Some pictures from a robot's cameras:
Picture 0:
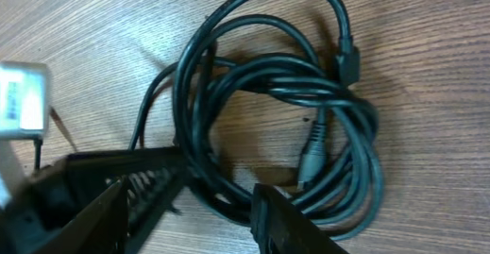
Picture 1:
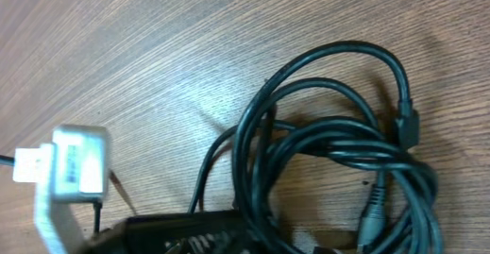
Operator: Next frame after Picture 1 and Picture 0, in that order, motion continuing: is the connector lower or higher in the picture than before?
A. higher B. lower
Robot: A
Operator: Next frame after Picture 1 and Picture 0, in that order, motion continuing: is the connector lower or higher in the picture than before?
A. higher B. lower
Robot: A
